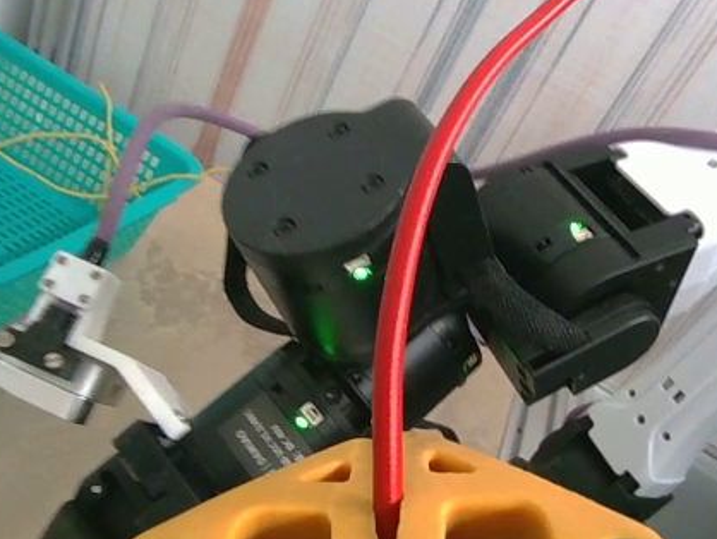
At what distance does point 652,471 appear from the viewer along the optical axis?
1.425 feet

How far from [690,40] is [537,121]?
167mm

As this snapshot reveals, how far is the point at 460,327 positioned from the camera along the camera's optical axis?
0.239 meters

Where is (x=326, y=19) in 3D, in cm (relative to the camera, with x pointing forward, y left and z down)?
(74.3, 3.6, -28.4)

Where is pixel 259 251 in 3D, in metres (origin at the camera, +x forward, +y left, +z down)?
(0.181, 0.026, -0.005)

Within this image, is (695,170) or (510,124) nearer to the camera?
(695,170)

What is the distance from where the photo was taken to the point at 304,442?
0.745 ft

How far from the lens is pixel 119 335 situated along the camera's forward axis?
0.560 meters

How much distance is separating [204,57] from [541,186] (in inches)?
25.76

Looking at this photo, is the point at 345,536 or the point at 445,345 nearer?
the point at 345,536

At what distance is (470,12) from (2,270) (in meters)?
0.509

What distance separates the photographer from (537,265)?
0.239 m

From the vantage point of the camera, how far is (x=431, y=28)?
70.6cm

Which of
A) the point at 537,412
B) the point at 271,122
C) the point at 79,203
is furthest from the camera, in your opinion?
the point at 271,122

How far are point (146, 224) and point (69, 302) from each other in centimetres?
37.1

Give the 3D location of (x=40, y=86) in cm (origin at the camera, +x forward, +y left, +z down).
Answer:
(63.2, 30.3, -17.4)

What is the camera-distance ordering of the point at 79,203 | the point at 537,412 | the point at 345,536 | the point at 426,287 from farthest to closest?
the point at 537,412
the point at 79,203
the point at 426,287
the point at 345,536

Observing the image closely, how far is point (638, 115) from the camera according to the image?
0.671 m

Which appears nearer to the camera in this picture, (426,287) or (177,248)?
(426,287)

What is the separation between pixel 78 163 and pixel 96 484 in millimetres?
496

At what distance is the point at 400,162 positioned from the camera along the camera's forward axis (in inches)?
7.38

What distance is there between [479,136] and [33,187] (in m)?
0.463

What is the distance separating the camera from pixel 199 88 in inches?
32.93
